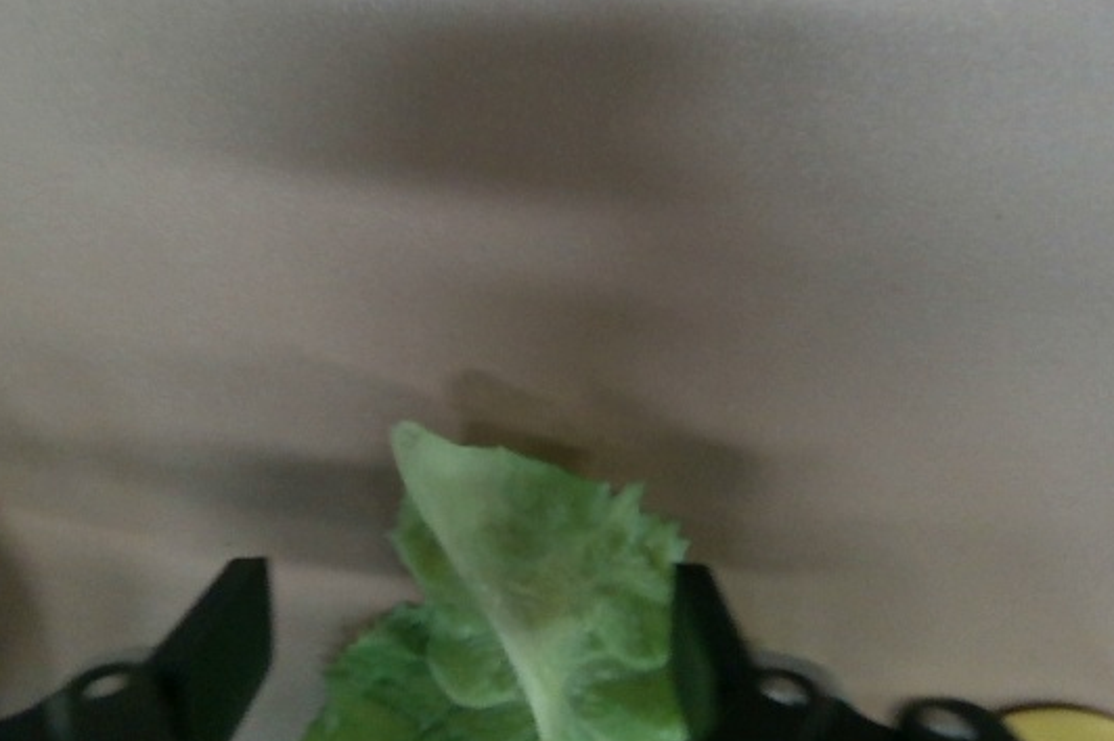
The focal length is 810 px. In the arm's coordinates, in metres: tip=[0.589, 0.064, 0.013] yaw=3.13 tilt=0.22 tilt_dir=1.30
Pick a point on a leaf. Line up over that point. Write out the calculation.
Leaf: at (516, 631)
Spot straight below the gripper: (477, 593)
Offset right in the picture ≈ 0.007 m
Offset up in the picture ≈ -0.006 m
Picture right, in the arm's axes = (cos(yaw), sin(yaw)) = (cos(3.13), sin(3.13)) = (-1.000, 0.012)
Picture up, in the arm's axes = (-sin(yaw), cos(yaw)) = (-0.012, -1.000)
Move = offset right × picture right + offset up × picture up = 0.007 × (-1.000, 0.012) + (-0.006) × (-0.012, -1.000) = (-0.007, 0.006) m
Goal = tip + move = (0.589, 0.064) + (-0.007, 0.006) = (0.582, 0.070) m
Length of the move = √((-0.007)² + 0.006²) = 0.009 m
Already lined up (within 0.02 m)? 0.009 < 0.02, so yes
